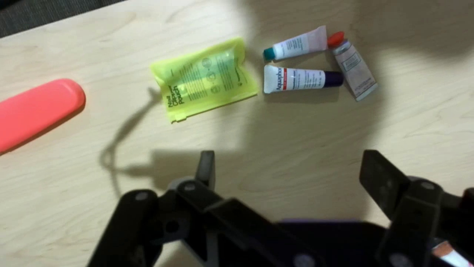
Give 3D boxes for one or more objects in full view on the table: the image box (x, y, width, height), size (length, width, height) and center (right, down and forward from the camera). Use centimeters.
1. yellow plastic pouch: [151, 38, 106, 84], [9.7, 6.1, 1.6], [-3.3, -5.5, 28.0] cm
2. white tube: [264, 26, 64, 34], [6.9, 2.2, 1.6], [6.0, -8.9, 27.8] cm
3. white tube: [264, 65, 62, 28], [6.1, 2.6, 1.9], [5.9, -5.6, 28.6] cm

